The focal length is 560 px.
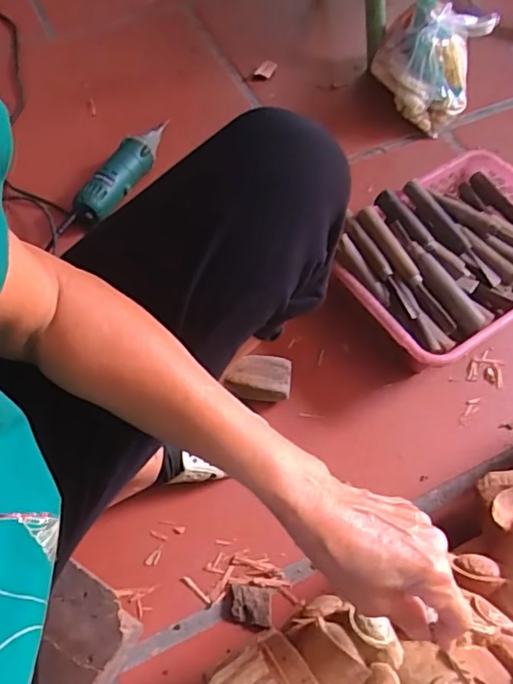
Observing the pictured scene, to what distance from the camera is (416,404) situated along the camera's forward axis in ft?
2.293

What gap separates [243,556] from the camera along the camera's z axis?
24.03 inches

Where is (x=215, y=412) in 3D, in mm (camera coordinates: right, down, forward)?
(-26, 44, 349)

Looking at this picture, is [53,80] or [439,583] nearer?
[439,583]

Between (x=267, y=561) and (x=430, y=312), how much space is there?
346 millimetres

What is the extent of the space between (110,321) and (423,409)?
0.468 m

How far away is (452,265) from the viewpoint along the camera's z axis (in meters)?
0.712

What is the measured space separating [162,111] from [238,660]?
2.989 feet

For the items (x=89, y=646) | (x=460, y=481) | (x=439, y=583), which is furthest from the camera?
(x=460, y=481)

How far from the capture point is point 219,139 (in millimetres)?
397

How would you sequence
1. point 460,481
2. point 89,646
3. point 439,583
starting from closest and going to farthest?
point 439,583, point 89,646, point 460,481

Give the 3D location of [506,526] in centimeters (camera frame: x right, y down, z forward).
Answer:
(22.1, 16.4, 49.5)

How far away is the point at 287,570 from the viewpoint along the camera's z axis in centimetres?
60.5

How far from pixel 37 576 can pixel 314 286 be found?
0.885 feet

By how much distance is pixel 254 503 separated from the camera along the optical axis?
2.090 feet

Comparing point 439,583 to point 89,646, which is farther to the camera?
point 89,646

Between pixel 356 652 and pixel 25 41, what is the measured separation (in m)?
1.081

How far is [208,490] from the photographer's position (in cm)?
64.4

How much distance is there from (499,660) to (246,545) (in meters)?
0.283

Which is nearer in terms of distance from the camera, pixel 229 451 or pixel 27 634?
pixel 27 634

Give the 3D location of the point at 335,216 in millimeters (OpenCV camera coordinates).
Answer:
(56, -88, 394)

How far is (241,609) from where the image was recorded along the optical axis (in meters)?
0.582

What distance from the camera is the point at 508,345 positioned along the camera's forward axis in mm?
750
